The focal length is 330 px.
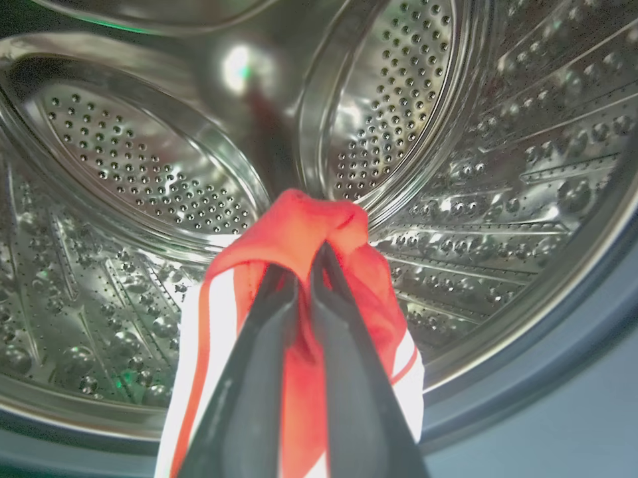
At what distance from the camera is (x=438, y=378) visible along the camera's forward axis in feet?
0.678

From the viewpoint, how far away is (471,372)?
0.196 metres

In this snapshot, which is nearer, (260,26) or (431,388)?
(431,388)

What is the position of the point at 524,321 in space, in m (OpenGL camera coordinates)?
(0.117, -0.047, -0.190)

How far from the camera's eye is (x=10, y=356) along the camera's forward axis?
0.162 meters

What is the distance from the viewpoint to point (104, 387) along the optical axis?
0.196 meters

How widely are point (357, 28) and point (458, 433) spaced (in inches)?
14.44

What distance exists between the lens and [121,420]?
18.7 centimetres

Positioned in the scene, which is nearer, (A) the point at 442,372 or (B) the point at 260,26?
(A) the point at 442,372

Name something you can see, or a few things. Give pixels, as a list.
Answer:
- perforated steel drum (153,166)

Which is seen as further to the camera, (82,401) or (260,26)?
(260,26)

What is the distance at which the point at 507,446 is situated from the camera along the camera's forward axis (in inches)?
6.29

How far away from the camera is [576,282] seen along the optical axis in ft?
0.556

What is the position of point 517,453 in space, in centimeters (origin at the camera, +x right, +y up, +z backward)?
(9.3, -10.2, -15.5)

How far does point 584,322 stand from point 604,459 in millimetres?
57

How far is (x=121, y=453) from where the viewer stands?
0.174m

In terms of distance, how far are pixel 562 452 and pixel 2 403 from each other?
25.7 centimetres
